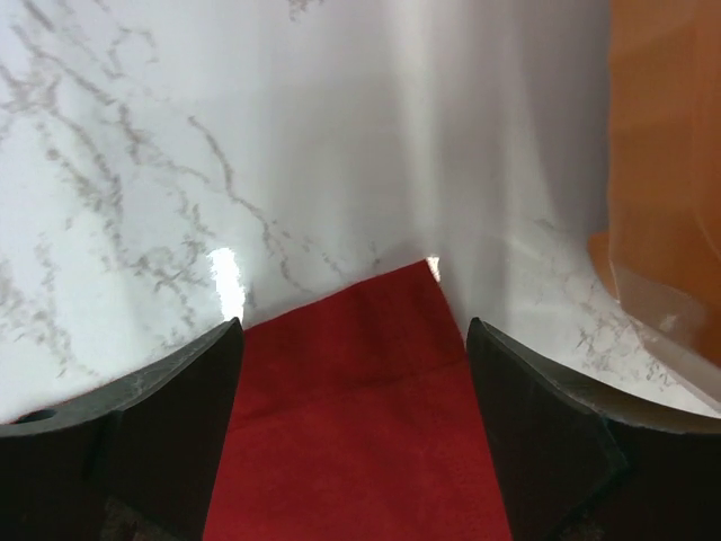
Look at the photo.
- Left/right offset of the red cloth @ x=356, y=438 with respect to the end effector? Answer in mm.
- 1 mm to the right
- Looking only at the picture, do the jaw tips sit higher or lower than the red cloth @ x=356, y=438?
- higher
